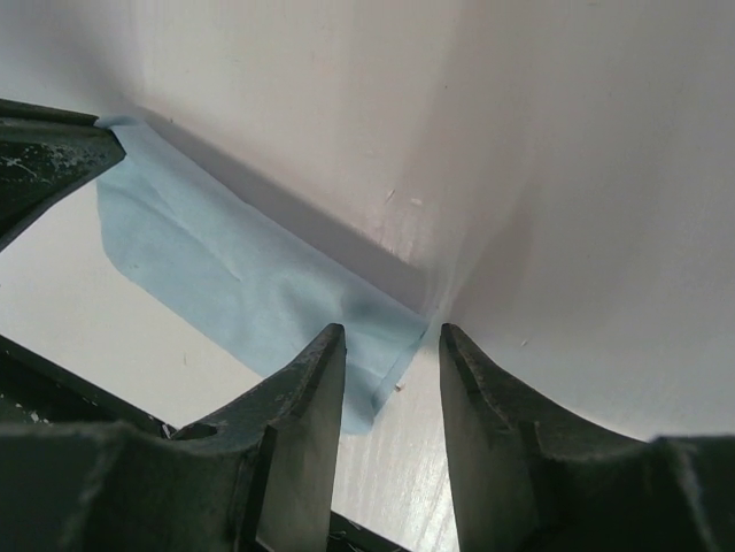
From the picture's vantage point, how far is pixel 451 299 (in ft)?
0.480

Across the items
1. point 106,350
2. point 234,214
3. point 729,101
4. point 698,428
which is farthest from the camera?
point 106,350

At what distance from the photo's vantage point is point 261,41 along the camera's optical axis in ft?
0.487

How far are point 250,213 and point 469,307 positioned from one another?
0.079 m

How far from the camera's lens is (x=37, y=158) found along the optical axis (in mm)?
159

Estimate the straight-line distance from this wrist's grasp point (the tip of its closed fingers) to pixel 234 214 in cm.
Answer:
6.7

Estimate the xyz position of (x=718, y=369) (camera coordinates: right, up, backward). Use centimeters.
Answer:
(8.9, -2.4, -11.9)

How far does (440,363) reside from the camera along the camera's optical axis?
0.152m

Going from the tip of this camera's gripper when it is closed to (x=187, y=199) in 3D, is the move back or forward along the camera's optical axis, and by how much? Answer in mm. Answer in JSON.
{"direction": "forward", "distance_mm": 26}

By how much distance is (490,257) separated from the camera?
0.449 feet

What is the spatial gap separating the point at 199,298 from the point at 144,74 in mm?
81

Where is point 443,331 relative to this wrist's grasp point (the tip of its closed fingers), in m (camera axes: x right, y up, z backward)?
(0.014, 0.001, 0.010)

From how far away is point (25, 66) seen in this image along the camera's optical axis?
197 mm

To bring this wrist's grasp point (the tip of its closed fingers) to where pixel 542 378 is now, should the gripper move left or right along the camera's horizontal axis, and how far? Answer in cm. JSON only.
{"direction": "right", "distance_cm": 4.4}

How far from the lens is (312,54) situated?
142 mm

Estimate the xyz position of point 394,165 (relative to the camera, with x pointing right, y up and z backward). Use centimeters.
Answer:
(0.8, 3.2, -14.1)

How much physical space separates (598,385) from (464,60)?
0.095 meters

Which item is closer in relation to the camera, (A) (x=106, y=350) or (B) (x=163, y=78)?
(B) (x=163, y=78)

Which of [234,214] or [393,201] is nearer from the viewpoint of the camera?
[393,201]

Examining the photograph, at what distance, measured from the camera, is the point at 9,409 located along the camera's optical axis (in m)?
0.286

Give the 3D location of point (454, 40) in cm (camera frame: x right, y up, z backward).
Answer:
(2.2, 6.0, -12.4)

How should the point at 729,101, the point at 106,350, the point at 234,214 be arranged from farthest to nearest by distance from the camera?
the point at 106,350 > the point at 234,214 > the point at 729,101

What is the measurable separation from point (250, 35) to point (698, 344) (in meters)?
0.151

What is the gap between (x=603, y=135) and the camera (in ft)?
0.376

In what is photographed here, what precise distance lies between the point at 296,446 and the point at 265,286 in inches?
3.93

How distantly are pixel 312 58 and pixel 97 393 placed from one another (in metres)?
0.201

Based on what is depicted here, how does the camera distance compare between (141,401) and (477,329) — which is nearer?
(477,329)
